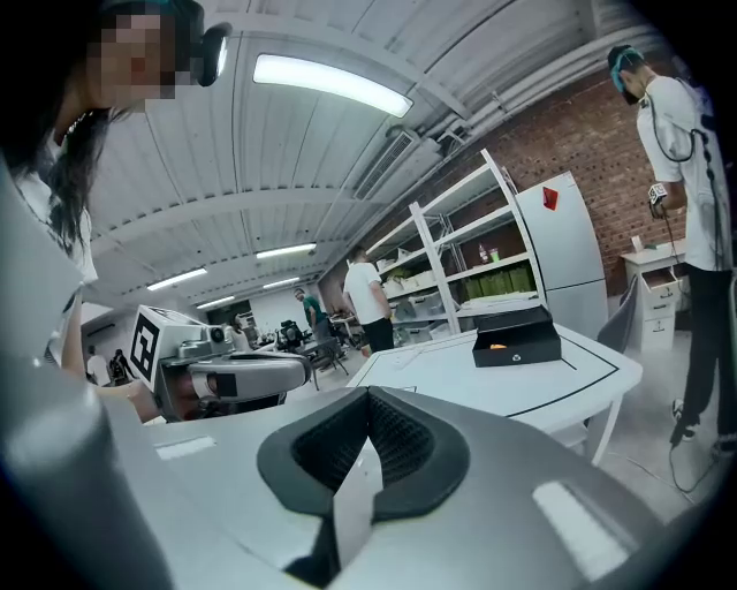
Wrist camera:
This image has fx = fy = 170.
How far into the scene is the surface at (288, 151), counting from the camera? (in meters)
1.511 meters

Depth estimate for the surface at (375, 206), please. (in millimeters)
3421 millimeters

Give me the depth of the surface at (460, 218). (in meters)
2.128 meters

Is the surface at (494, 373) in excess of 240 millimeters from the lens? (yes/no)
yes

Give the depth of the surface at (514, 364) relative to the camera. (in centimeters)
37.3 centimeters

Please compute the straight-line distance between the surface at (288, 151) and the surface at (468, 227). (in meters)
2.106 meters

